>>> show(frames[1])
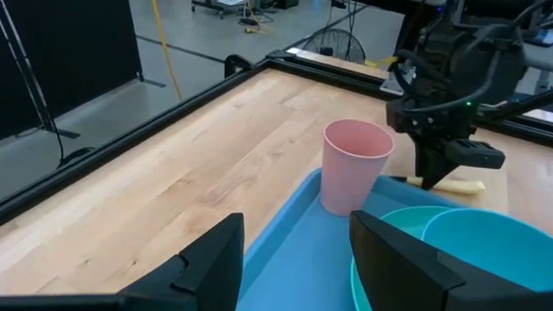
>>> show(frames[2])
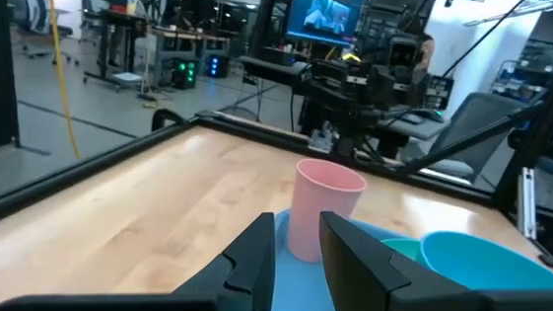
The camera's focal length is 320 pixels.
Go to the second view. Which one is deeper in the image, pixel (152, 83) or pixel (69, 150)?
pixel (152, 83)
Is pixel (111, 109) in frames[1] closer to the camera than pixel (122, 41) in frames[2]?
yep
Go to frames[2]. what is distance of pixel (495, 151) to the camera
1.62 m
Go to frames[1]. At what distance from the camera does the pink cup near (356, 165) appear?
0.37 m
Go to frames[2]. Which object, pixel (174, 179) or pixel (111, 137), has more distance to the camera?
pixel (111, 137)
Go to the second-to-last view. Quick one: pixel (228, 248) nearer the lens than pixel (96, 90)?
yep
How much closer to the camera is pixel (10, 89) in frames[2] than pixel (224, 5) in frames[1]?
2.48 m
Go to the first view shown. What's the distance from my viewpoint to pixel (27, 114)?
1.92 m
